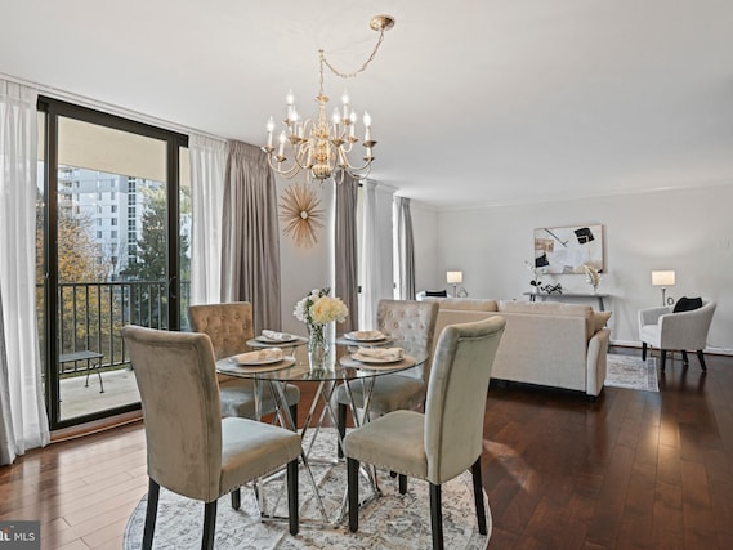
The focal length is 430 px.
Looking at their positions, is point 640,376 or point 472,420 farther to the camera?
point 640,376

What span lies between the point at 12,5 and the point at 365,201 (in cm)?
434

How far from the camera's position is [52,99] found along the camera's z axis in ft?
9.93

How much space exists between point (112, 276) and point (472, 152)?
11.9ft

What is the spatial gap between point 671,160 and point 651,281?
218cm

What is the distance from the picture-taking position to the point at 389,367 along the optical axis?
2.00 meters

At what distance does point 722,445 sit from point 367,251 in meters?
4.19

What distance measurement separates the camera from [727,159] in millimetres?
4906

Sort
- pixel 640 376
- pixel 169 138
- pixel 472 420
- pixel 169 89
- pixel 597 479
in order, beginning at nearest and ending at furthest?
pixel 472 420 → pixel 597 479 → pixel 169 89 → pixel 169 138 → pixel 640 376

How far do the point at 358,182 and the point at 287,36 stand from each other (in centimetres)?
340

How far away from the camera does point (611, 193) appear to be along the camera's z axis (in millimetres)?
6752

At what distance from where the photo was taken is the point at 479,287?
8.07 metres

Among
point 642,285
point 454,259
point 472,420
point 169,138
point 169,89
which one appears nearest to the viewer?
point 472,420

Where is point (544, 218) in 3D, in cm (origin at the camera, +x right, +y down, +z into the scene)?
(301, -96, 739)

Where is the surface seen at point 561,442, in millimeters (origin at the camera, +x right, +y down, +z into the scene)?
(1345, 1158, 3016)

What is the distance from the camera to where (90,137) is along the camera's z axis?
11.1ft

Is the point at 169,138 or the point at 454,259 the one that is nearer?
the point at 169,138

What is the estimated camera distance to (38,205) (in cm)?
301

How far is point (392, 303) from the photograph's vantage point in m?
3.20

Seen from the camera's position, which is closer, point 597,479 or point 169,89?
point 597,479

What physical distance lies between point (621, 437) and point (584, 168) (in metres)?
3.37

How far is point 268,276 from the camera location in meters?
4.34

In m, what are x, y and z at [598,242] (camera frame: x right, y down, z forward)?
(3.64, -0.51, 6.84)
